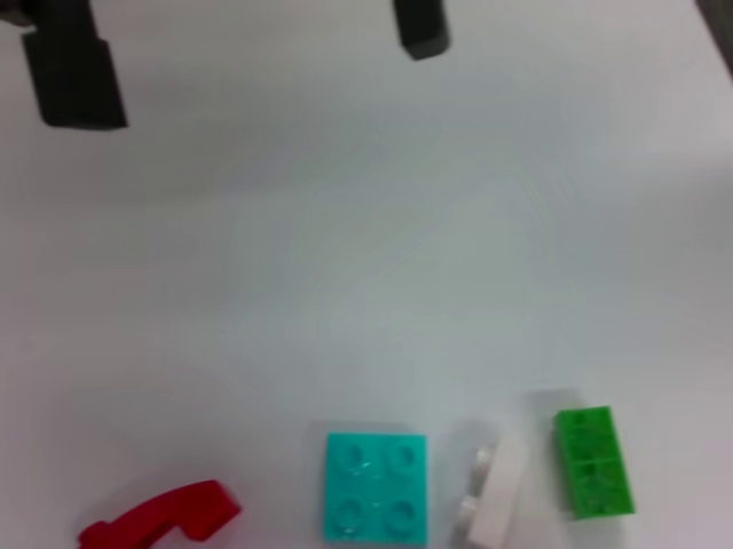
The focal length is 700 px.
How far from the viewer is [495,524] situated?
8.06 inches

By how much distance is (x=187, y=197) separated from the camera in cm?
27.0

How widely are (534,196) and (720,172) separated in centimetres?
7.0

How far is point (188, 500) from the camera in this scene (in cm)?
21.1

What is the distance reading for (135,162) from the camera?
278 millimetres

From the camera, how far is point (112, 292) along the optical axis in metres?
0.256

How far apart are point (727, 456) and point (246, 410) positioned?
0.155 metres

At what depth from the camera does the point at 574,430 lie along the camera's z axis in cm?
21.9

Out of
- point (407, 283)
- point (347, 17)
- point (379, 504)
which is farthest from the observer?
point (347, 17)

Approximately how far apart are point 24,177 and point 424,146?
158 mm

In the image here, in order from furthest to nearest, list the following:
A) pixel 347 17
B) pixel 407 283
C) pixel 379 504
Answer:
1. pixel 347 17
2. pixel 407 283
3. pixel 379 504

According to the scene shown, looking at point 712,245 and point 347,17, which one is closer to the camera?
point 712,245

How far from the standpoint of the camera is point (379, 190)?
0.267 metres

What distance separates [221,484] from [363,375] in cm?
5.8

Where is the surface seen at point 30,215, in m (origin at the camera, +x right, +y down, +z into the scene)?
(-0.127, -0.024, 0.272)

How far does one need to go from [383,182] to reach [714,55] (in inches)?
5.70

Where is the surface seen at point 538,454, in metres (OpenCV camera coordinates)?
(0.058, 0.057, 0.226)

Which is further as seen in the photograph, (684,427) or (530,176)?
(530,176)

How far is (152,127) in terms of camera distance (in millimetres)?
285

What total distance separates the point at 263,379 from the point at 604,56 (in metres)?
0.188

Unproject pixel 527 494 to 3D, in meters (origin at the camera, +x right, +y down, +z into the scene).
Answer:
(0.053, 0.068, 0.221)

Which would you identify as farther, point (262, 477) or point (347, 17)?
point (347, 17)

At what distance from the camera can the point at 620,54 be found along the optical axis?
0.939 feet
